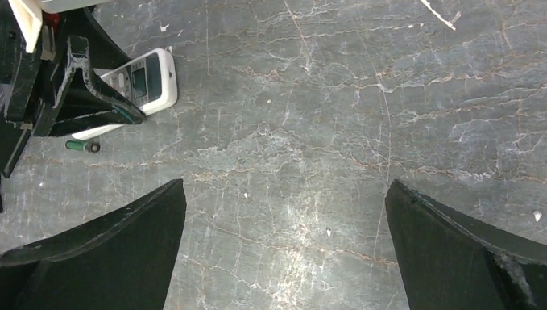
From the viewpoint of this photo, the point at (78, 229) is 96mm away.
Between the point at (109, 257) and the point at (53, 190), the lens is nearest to the point at (109, 257).
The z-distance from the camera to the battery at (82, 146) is 368mm.
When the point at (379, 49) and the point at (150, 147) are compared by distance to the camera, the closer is the point at (379, 49).
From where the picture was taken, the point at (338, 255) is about 236mm away.
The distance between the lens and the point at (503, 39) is 202mm.
